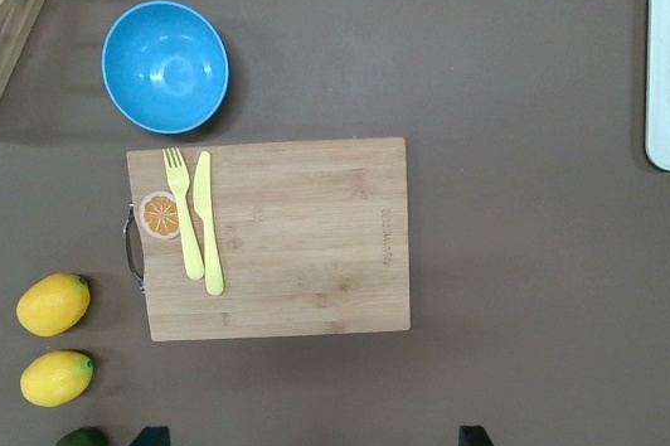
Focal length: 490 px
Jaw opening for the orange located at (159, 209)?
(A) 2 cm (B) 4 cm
B
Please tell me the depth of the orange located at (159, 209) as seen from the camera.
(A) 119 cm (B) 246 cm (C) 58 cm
C
